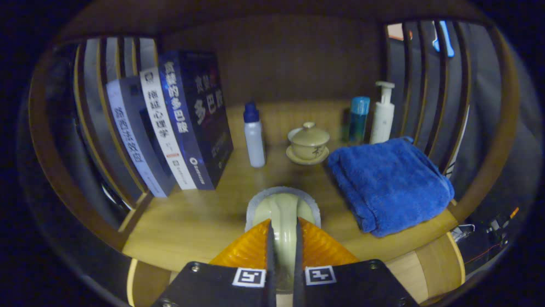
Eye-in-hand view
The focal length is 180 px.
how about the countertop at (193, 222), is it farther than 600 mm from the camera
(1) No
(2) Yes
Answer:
(1) No
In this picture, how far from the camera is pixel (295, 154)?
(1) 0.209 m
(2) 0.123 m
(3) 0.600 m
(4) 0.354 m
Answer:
(4) 0.354 m
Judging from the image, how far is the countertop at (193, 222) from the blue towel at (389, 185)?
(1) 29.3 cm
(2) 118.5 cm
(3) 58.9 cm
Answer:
(1) 29.3 cm
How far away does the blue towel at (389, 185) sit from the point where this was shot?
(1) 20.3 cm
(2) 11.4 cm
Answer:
(1) 20.3 cm
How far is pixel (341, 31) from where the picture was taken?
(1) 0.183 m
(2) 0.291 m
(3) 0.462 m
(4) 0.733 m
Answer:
(2) 0.291 m
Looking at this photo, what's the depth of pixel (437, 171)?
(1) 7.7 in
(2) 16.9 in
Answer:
(1) 7.7 in
